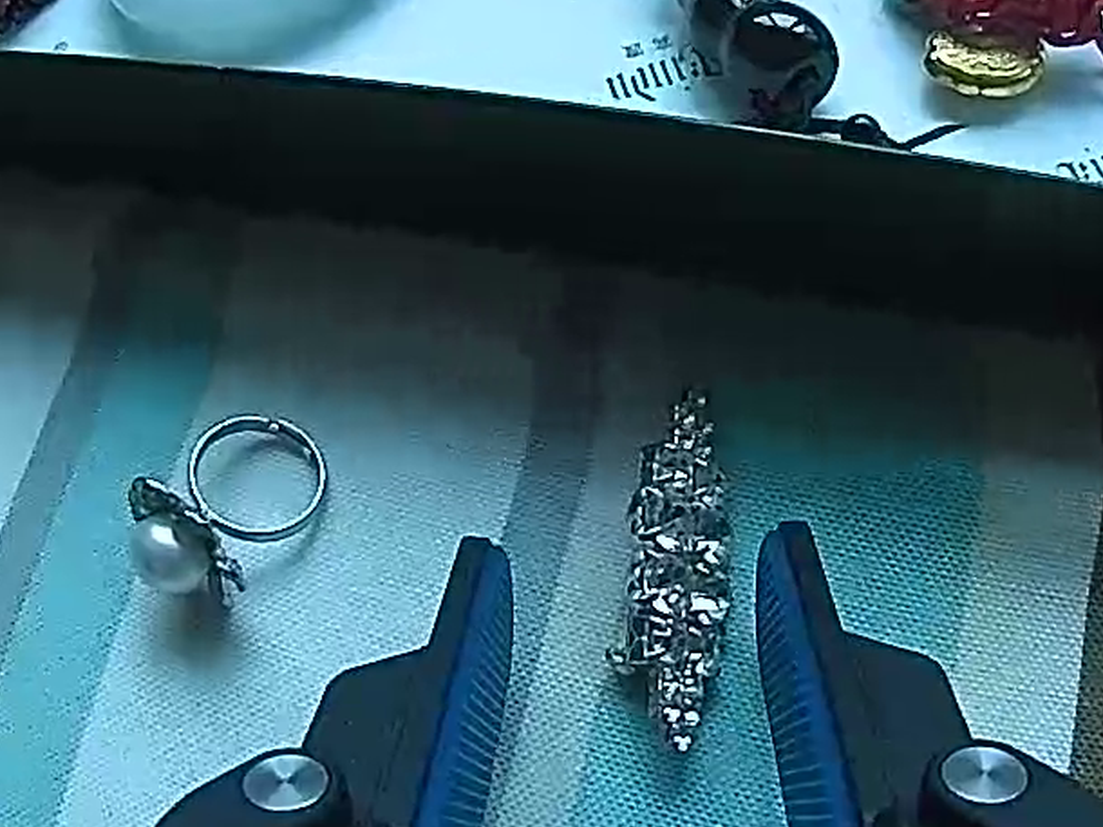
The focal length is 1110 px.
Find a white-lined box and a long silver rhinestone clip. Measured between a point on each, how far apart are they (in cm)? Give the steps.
White-lined box: pixel (534, 165), depth ≈ 13.8 cm
Long silver rhinestone clip: pixel (677, 563), depth ≈ 12.8 cm
Difference across the image ≈ 5.1 cm
Depth difference = 13.8 − 12.8 = 1.0 cm
Distance = √(difference across the image² + depth difference²) = √(5.1² + 1.0²) = 5.2 cm
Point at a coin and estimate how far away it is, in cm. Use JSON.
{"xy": [984, 67], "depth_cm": 16.3}
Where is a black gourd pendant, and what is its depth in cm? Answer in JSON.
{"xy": [769, 35], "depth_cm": 16.0}
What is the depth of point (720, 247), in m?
0.146
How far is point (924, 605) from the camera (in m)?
0.130
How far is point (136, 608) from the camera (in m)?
0.136
